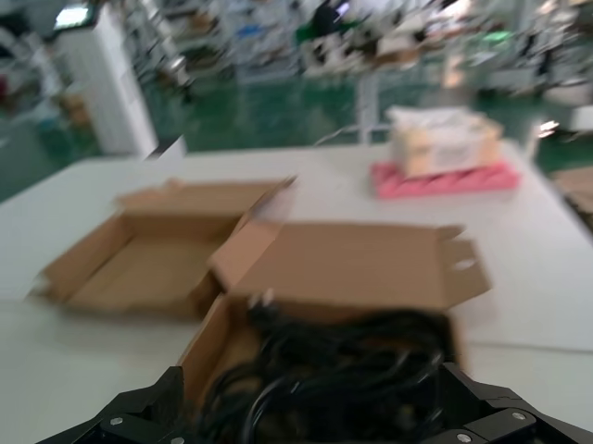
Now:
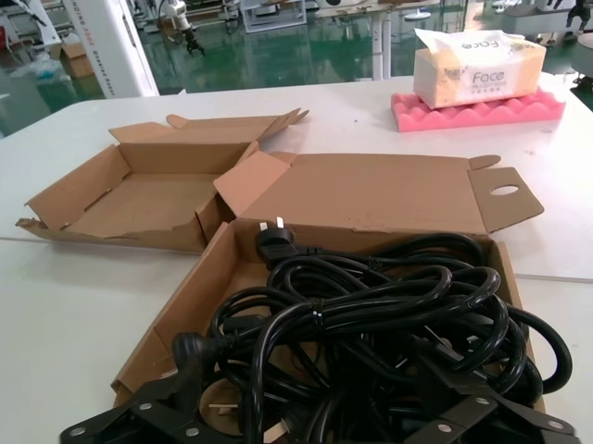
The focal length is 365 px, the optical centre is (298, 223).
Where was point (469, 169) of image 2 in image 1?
[436, 240]
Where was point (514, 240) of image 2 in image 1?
[473, 308]
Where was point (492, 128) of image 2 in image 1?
[459, 196]
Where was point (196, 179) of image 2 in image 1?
[193, 246]
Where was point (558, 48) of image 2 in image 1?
[530, 98]
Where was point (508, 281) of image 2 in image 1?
[460, 352]
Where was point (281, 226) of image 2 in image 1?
[269, 302]
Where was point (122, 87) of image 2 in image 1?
[122, 141]
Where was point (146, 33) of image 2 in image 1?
[145, 81]
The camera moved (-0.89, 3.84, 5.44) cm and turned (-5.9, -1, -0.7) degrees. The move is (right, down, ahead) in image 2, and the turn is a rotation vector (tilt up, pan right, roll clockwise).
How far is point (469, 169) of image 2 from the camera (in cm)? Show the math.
Same point in image 1: (436, 240)
Lens distortion: small
Corrected for the turn = (436, 240) rotated by (5.9, 1, 0.7) degrees = (443, 204)
Shift in y = 204 − 169 = 35 px
Pixels from centre = 204 − 223 = -19 px
Depth = (focal length × move down − pixels from centre × move ahead) ÷ shift = (365 × 3.84 − (-19) × 5.44) ÷ 35 = (1401.6 − (-103.36)) ÷ 35 = 1504.96 ÷ 35 = 43.0 cm
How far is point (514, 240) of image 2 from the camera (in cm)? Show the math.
Same point in image 1: (473, 308)
Lens distortion: small
Corrected for the turn = (473, 308) rotated by (5.9, 1, 0.7) degrees = (477, 272)
Shift in x = 477 − 514 = -37 px
Pixels from centre = 477 − 298 = 179 px
Depth = (focal length × move right − pixels from centre × move ahead) ÷ shift = (365 × (-0.89) − 179 × 5.44) ÷ (-37) = (-324.85 − 973.76) ÷ (-37) = -1298.61 ÷ (-37) = 35.1 cm
